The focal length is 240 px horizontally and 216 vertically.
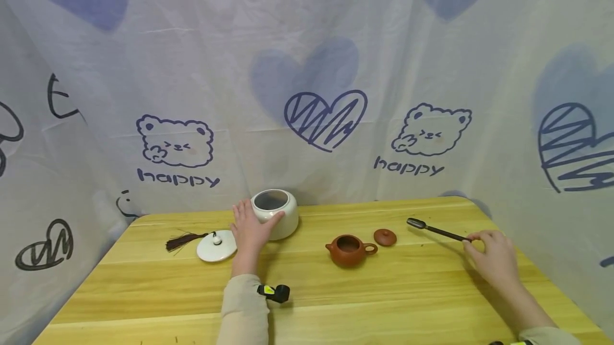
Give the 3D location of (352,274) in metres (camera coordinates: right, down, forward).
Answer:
(0.096, 0.248, 0.527)

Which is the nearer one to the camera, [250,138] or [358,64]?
[358,64]

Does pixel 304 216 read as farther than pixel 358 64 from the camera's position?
Yes

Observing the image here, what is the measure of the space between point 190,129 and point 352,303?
1.783 ft

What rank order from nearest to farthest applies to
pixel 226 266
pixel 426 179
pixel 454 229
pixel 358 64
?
pixel 358 64 < pixel 226 266 < pixel 454 229 < pixel 426 179

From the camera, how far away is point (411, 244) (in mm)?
599

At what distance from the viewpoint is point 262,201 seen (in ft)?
2.230

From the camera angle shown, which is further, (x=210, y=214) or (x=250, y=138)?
(x=210, y=214)

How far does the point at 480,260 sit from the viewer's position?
0.454m

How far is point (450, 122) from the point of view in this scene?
0.583 metres

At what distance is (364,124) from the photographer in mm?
573

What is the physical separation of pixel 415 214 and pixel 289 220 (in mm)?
368

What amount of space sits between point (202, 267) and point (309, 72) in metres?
0.534

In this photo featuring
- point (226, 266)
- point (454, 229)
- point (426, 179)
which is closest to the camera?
point (226, 266)

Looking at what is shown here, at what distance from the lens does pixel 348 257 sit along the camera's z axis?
535mm

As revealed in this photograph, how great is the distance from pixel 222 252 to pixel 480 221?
678mm

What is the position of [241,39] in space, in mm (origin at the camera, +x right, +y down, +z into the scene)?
(-122, -268, 438)

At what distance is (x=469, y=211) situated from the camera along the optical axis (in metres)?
0.691

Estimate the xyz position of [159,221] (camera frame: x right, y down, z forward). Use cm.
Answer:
(-43.4, 15.7, 70.1)

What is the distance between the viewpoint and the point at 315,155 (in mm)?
616

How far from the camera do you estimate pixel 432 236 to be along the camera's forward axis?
60.8 centimetres

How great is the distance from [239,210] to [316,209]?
0.235 metres

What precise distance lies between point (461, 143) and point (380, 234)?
337mm
